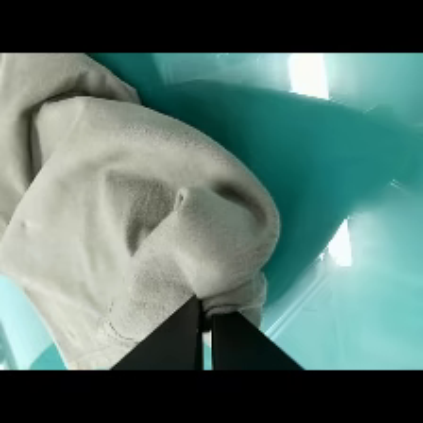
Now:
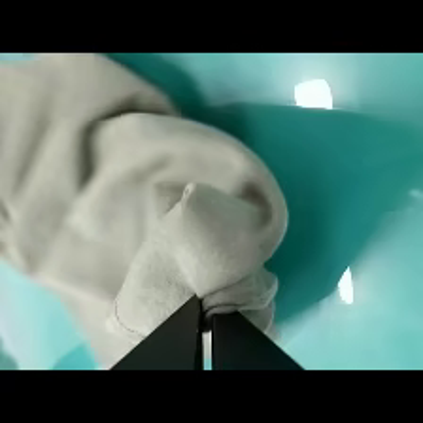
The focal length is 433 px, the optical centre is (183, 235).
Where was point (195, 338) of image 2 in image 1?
on the gripper
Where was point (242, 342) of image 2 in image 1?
on the gripper
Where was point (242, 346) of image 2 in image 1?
on the gripper
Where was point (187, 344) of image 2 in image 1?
on the gripper
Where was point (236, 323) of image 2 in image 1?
on the gripper
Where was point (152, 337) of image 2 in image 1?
on the gripper
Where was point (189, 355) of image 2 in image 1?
on the gripper
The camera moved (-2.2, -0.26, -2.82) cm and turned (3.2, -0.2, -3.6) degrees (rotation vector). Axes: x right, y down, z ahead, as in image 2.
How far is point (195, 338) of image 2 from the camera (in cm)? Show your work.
In image 1: it moves with the camera, so can't triangulate
Depth by eye ≈ 12.6 cm
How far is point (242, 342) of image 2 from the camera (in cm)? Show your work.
In image 1: it moves with the camera, so can't triangulate
Depth by eye ≈ 11.9 cm
